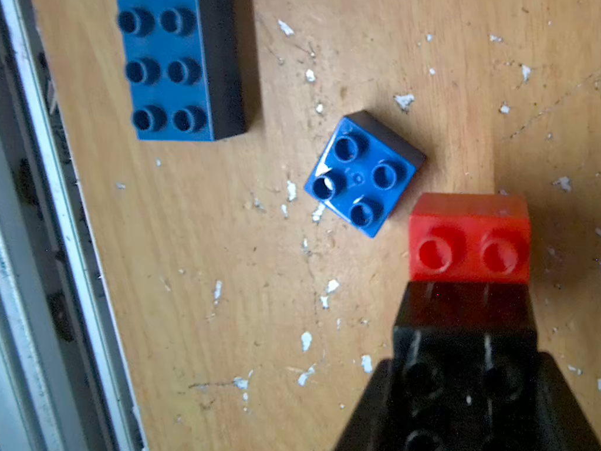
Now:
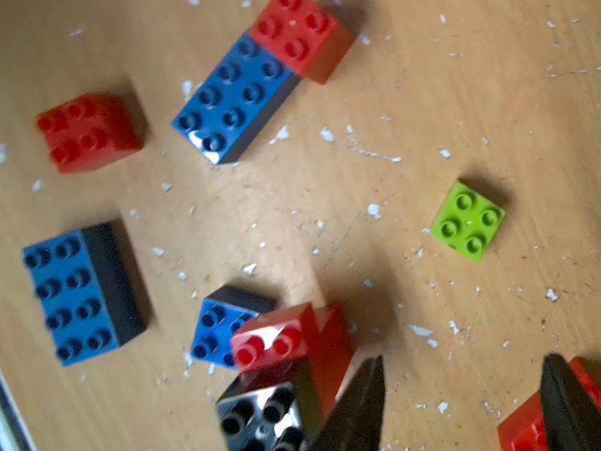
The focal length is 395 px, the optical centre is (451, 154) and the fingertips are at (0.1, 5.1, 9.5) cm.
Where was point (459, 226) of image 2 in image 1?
out of view
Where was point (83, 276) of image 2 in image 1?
[185, 19]
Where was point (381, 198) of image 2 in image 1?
out of view
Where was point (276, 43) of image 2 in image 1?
out of view
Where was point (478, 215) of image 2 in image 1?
out of view
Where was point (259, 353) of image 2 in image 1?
[455, 257]
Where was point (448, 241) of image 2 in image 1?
out of view
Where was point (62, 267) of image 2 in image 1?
out of view
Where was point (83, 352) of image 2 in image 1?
[166, 129]
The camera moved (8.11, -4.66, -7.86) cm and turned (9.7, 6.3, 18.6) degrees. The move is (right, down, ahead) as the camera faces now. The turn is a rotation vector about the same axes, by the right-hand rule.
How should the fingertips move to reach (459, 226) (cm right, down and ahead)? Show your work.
Same point in image 1: out of view, so can't triangulate
Depth ≈ 21.3 cm
Right of the camera ≈ 0.4 cm
Down from the camera ≈ 3.6 cm
From the fingertips = (right, down, depth) - fingertips = (0.4, 3.6, 21.3) - (0.1, 5.1, 9.5) = (0.3, -1.5, 11.8) cm
Between the fingers? no
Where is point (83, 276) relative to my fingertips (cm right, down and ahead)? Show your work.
Same point in image 1: (185, 19)
Lens distortion: small, but non-square pixels can throw off triangulation
Depth ≈ 20.4 cm
Right of the camera ≈ -19.1 cm
Down from the camera ≈ 5.9 cm
From the fingertips = (right, down, depth) - fingertips = (-19.1, 5.9, 20.4) - (0.1, 5.1, 9.5) = (-19.2, 0.8, 10.9) cm
Between the fingers? no
